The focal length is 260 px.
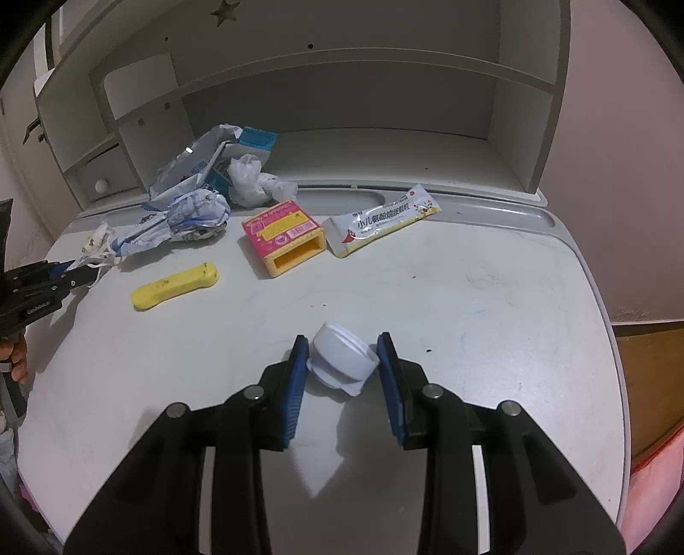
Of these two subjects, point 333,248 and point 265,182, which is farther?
point 265,182

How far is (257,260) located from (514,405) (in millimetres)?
168

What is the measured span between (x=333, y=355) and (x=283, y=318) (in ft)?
0.178

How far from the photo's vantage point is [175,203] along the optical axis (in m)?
0.172

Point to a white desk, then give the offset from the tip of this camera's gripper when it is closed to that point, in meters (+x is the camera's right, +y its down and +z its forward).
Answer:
(492,299), offset (0.088, -0.026, 0.009)

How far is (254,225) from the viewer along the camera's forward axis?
17.1 centimetres

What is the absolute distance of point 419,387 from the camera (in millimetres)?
81

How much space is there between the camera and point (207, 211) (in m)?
0.174

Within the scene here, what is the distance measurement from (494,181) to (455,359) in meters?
0.198

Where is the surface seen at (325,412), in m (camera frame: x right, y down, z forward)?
(-0.008, 0.060, 0.109)

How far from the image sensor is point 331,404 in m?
0.111

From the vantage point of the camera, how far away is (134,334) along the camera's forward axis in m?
0.140

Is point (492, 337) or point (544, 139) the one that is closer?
point (492, 337)

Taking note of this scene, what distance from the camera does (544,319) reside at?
0.124 metres

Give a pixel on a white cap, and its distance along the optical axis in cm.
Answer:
(342,358), 9.7 cm

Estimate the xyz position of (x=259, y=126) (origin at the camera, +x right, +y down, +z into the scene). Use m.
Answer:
(-0.129, -0.240, 0.338)

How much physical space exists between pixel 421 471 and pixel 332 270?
4.83 inches

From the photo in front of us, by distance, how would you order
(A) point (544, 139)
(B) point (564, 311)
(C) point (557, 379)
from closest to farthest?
(C) point (557, 379)
(B) point (564, 311)
(A) point (544, 139)

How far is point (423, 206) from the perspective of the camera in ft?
0.605
